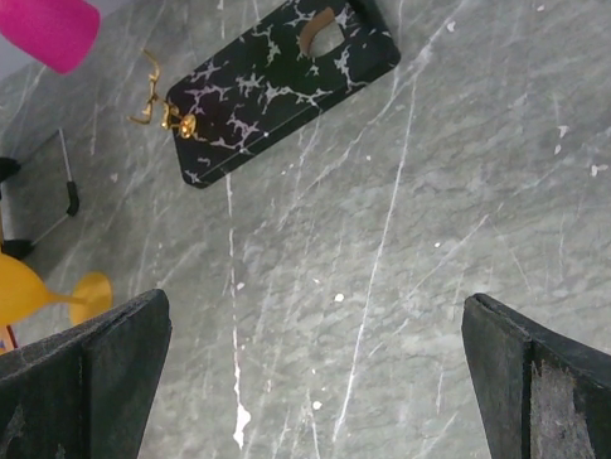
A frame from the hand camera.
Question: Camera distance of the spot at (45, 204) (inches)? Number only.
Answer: 27.8

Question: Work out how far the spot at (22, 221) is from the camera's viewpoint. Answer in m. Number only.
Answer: 0.727

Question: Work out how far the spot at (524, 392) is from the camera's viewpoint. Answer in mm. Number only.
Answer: 102

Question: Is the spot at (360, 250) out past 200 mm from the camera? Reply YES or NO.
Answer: YES.

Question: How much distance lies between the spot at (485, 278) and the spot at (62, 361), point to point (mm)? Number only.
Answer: 341

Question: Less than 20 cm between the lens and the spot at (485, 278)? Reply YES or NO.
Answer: NO.

